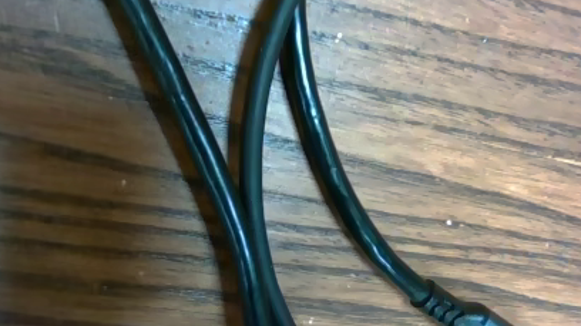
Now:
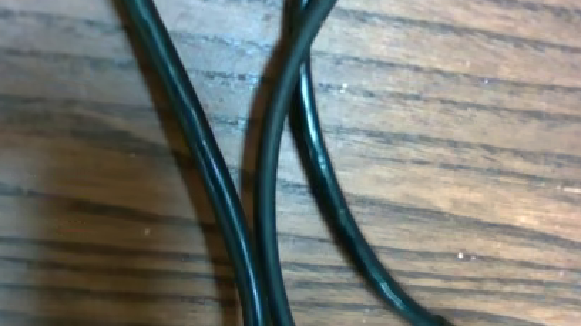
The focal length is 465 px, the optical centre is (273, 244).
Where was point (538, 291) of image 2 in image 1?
[524, 261]
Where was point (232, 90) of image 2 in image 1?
[220, 32]
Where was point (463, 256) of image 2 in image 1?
[451, 223]
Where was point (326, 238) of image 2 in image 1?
[315, 198]
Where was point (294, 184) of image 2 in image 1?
[282, 139]
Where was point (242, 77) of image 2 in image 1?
[231, 18]
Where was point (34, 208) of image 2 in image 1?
[0, 151]
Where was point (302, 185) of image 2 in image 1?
[291, 141]
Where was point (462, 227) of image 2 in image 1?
[452, 192]
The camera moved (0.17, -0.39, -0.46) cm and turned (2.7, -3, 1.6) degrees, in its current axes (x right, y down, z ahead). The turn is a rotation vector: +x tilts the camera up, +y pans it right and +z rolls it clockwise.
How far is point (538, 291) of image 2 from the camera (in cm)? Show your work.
In image 1: (524, 261)
Lens distortion: small
Without the rotation = (524, 261) rotated by (-2.7, 3, -1.6) degrees = (558, 276)
Disparity in x = 558 - 538 = 20 px
Pixels from centre = 558 - 273 = 285 px
Depth = (focal length · move right - pixels from centre · move ahead) / disparity = (465 · 0.17 - 285 · (-0.46)) / 20 = (79.05 - (-131.1)) / 20 = 210.15 / 20 = 10.5 cm
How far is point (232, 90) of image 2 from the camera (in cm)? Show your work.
In image 1: (220, 32)
Lens distortion: small
Without the rotation = (220, 32) rotated by (-2.7, 3, -1.6) degrees = (240, 60)
Disparity in y = 60 - 90 = -30 px
Pixels from centre = 60 - 244 = -184 px
Depth = (focal length · move down - pixels from centre · move ahead) / disparity = (465 · (-0.39) - (-184) · (-0.46)) / (-30) = (-181.35 - 84.64) / (-30) = -265.99 / (-30) = 8.9 cm
